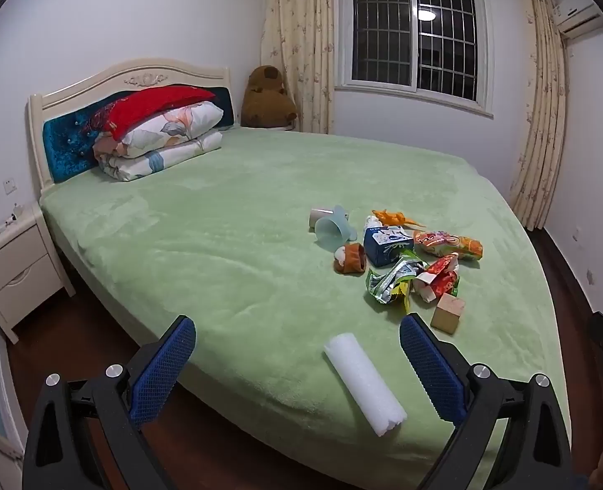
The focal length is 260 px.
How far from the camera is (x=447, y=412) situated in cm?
6.1

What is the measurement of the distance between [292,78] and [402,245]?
2483mm

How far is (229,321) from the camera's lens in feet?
1.025

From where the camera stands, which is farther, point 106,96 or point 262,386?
point 106,96

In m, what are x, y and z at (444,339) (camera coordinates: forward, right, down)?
(0.270, 0.181, 0.118)

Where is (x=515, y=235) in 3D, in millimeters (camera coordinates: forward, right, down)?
(515, 583, -29)

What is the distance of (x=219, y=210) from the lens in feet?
2.004

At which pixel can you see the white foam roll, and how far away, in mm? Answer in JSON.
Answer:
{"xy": [365, 383], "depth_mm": 220}

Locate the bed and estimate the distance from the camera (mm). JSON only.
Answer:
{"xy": [222, 244], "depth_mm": 466}

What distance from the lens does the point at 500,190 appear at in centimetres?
183.9

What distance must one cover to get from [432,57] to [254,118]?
6.209 feet

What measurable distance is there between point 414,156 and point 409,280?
117.6 cm

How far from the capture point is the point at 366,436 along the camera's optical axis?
202 mm

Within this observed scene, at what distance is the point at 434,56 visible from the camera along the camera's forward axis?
1737mm

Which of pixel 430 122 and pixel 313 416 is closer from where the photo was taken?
pixel 313 416

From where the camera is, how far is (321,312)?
32.3 centimetres

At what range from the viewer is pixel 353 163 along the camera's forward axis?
1.029 meters

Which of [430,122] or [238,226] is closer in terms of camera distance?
[238,226]

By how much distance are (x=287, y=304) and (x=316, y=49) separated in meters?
2.476
